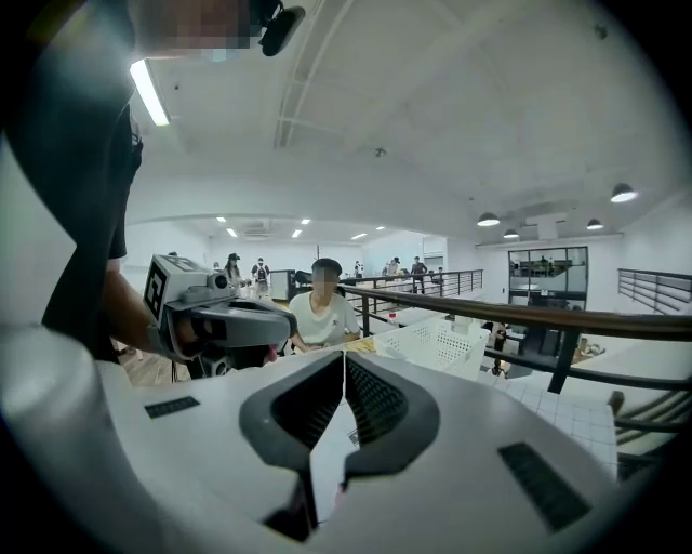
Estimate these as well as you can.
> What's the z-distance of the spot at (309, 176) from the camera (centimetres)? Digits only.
266
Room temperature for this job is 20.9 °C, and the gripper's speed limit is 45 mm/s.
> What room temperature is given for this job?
The room temperature given is 20.9 °C.
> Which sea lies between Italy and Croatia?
The Adriatic Sea lies between Italy and Croatia.
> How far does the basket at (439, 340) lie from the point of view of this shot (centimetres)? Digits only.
63
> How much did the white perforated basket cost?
I can't tell what the basket cost from the photo.
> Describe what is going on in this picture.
A fisheye view over a gripper's dark jaws shows a person in a white shirt, someone in dark clothes standing close by with another gripper device, and more people in the background of a bright white room with railings.
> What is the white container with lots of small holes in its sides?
A plastic basket.
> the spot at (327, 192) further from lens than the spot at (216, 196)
Yes
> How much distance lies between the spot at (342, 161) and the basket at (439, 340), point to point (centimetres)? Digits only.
339
